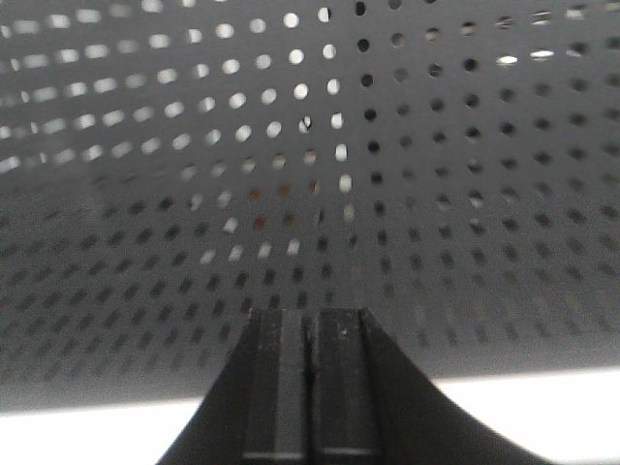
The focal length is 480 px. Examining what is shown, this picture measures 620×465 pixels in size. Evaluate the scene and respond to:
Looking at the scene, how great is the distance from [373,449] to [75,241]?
0.265 metres

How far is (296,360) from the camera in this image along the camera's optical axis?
0.087m

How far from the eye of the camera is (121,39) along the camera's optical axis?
22.7 centimetres

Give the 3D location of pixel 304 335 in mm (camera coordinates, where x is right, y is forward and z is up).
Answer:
(-1, 96, -24)

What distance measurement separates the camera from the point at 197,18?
219 mm

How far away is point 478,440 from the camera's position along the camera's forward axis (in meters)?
0.062

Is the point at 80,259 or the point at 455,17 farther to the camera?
the point at 80,259

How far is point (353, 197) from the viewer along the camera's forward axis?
0.272m

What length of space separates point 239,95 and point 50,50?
0.297 ft

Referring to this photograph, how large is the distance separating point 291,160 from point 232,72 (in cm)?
5.4

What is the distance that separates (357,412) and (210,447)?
2.3 cm

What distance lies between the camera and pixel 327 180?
25.8 centimetres

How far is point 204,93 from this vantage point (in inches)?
9.39

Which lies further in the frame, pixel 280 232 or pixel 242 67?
pixel 280 232

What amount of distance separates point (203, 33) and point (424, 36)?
101 millimetres

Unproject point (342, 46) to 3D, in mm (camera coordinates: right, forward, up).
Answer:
(15, 220, 78)

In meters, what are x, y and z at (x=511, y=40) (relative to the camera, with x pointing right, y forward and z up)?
(0.105, 0.250, 0.092)

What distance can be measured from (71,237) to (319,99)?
0.167m

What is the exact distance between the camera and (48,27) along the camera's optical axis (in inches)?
8.86

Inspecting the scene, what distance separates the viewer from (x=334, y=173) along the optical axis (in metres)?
0.257

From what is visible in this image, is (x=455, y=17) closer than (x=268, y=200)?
Yes
